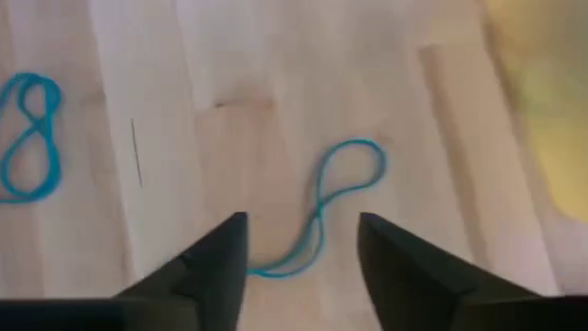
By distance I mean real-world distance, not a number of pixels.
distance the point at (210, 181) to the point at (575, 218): 20.6cm
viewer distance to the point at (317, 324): 17.7cm
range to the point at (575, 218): 19.9cm
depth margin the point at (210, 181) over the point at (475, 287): 11.9cm
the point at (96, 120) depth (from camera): 17.9cm
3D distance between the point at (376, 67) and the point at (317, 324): 14.4cm
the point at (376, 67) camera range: 20.0cm
